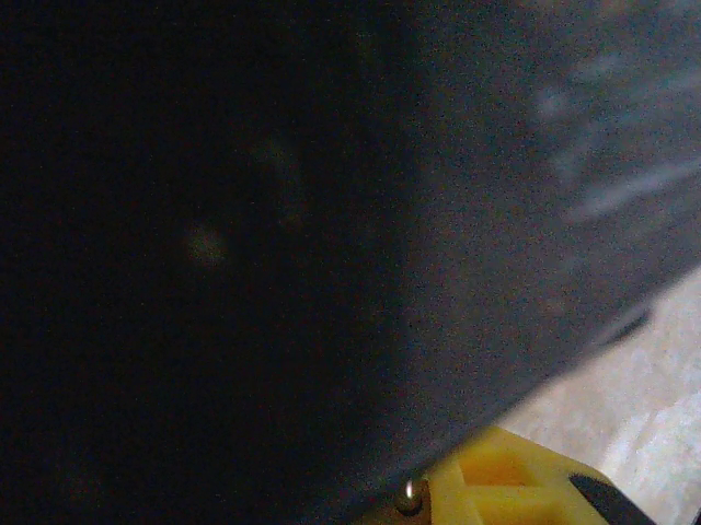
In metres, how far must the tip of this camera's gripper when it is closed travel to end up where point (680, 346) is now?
0.236

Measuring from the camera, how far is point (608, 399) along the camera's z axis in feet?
0.648

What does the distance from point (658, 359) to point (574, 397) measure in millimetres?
80

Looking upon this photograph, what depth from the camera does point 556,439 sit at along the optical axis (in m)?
0.177

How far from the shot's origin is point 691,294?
23.7 cm

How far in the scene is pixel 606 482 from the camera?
0.060 m

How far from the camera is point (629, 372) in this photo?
20.6 centimetres

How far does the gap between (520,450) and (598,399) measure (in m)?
0.153

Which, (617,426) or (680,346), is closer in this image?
(617,426)

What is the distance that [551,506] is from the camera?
0.057m

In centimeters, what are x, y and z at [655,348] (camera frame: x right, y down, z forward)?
(16.1, 4.2, 21.9)

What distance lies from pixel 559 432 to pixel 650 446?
9.5cm

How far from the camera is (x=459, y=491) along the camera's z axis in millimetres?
58

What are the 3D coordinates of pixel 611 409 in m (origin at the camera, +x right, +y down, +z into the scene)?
(0.126, 0.068, 0.201)

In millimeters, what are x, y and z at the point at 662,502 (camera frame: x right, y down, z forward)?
(184, 136, 246)

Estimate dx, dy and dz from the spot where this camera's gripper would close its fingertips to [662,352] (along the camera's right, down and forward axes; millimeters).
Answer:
(167, 11, 130)

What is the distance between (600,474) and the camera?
0.063m

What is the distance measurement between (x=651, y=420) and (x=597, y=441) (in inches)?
2.17

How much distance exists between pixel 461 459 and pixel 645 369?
7.81 inches

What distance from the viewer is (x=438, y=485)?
6.1 centimetres

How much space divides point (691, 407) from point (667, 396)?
0.125 feet
